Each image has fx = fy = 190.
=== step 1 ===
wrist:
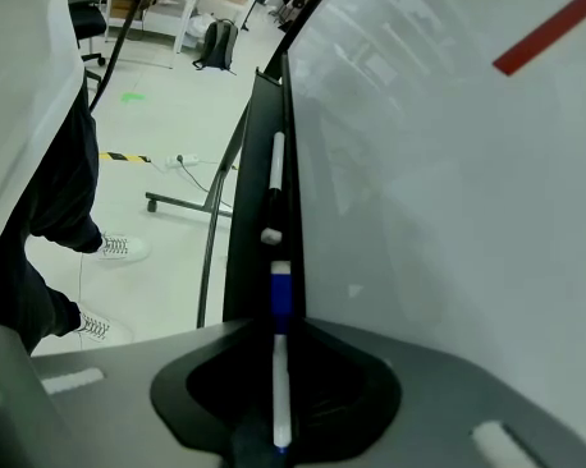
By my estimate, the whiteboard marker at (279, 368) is 112 millimetres from the camera.
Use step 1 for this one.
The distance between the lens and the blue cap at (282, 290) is 123 millimetres.
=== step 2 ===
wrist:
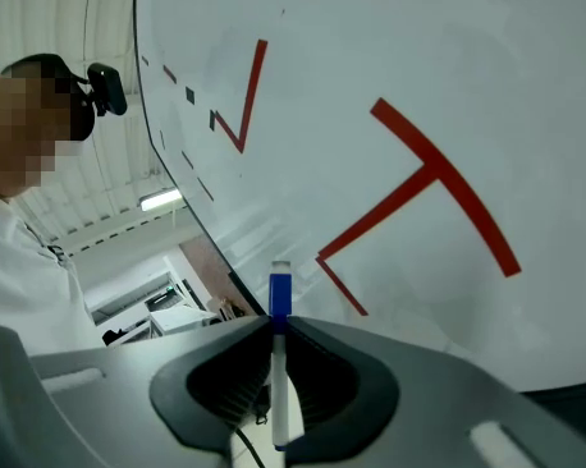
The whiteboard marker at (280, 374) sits 109 millimetres from the camera.
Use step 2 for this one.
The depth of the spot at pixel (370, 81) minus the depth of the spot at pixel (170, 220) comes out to -2420 millimetres.
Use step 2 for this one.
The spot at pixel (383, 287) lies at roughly 156 millimetres from the camera.
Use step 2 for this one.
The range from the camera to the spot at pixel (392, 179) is 106 millimetres.
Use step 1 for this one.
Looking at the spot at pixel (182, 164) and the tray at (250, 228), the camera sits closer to the tray at (250, 228).
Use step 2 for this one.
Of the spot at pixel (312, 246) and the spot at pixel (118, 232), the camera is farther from the spot at pixel (118, 232).
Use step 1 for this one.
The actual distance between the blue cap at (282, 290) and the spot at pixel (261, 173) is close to 92 millimetres.
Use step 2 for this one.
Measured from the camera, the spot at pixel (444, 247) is 102 millimetres away.
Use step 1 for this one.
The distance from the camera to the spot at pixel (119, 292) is 678 millimetres.
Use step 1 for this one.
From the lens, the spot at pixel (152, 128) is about 911 millimetres away.
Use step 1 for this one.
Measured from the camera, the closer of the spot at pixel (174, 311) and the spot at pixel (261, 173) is the spot at pixel (261, 173).
